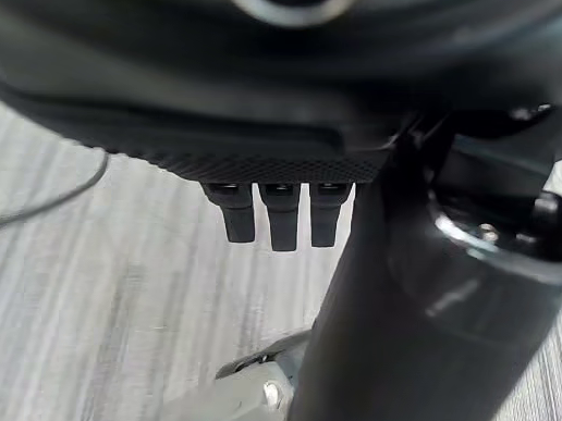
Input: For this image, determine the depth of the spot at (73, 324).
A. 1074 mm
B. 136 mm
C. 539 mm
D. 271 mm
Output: C. 539 mm
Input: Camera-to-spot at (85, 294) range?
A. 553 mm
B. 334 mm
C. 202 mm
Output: A. 553 mm
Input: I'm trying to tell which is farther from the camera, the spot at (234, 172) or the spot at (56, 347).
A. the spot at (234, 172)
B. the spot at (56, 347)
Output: B. the spot at (56, 347)
